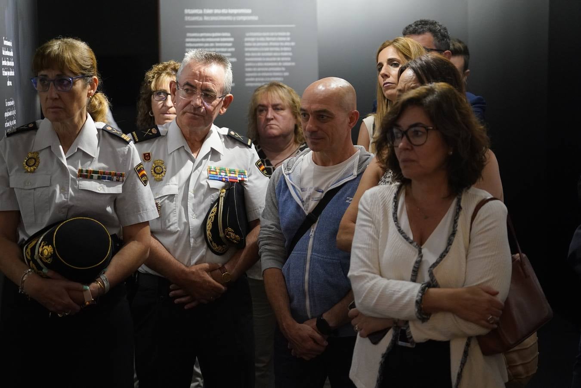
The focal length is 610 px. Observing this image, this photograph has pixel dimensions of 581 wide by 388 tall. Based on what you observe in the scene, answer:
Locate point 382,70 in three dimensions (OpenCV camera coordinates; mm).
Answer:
(473, -630, 3133)

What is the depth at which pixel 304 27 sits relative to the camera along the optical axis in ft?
14.9

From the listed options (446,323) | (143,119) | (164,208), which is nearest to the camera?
(446,323)

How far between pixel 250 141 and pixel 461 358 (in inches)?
65.4

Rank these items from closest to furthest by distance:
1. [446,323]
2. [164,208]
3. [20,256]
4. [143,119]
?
[446,323], [20,256], [164,208], [143,119]

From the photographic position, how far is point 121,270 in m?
2.43

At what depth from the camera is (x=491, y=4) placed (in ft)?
15.2

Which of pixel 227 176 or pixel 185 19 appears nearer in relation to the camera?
pixel 227 176

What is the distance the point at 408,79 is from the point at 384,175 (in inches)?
14.4

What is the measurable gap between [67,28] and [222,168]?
212 centimetres

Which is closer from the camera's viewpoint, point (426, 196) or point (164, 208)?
point (426, 196)

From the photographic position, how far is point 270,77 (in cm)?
452

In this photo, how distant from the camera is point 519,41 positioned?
183 inches

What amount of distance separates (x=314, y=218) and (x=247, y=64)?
229cm

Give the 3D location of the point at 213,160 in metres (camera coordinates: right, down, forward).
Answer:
(-0.37, -0.16, 2.98)

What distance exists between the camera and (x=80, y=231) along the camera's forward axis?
2.26 m

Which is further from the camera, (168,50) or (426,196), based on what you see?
(168,50)

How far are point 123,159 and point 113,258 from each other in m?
0.41

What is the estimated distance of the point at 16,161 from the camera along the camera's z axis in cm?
240

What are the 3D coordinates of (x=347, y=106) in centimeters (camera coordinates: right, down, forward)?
(24, -37, 262)

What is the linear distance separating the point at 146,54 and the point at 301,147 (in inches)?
55.2

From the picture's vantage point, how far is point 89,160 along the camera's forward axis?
2.48 metres

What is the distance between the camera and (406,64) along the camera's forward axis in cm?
234
